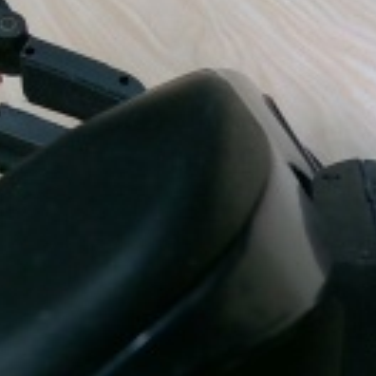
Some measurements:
Report the depth value at point (209,1).
A. 36.2 centimeters
B. 21.7 centimeters
C. 13.0 centimeters
D. 7.8 centimeters
=> A
What depth would a depth sensor at the camera report for point (126,87)?
A. 5.5 centimeters
B. 34.2 centimeters
C. 10.1 centimeters
D. 18.6 centimeters
=> D
Which has the larger distance to the camera, point (312,18) or point (371,218)?
A. point (312,18)
B. point (371,218)
=> A
If I'm looking through this camera, how far away is point (329,177)?
A. 11.2 centimeters
B. 2.9 centimeters
C. 5.7 centimeters
=> A
